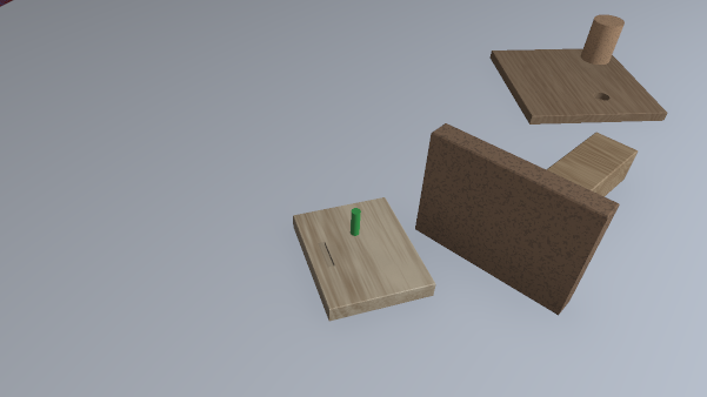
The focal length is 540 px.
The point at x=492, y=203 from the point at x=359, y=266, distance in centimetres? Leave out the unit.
8.9
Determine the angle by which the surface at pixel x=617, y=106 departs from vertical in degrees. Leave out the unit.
90
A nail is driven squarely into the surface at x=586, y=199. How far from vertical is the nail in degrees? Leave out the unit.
2
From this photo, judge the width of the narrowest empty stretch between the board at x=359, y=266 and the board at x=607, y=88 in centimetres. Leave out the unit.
18.0
